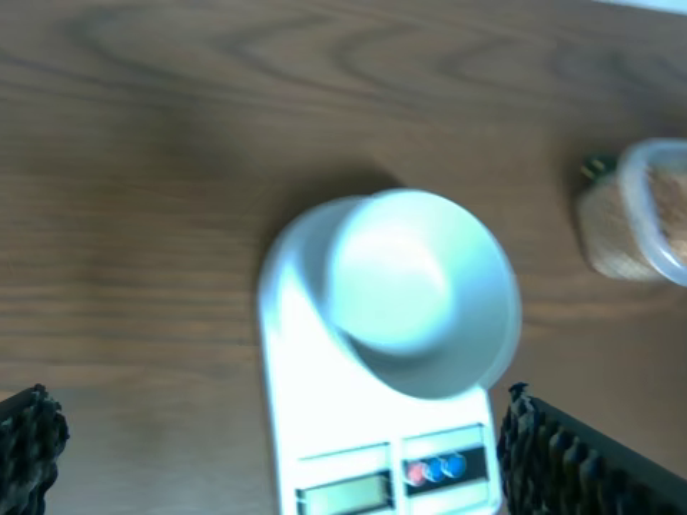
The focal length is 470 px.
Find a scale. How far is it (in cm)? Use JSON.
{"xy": [385, 442], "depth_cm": 29.4}
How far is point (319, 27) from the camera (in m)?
0.389
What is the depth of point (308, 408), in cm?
28.3
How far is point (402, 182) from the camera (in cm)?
37.4
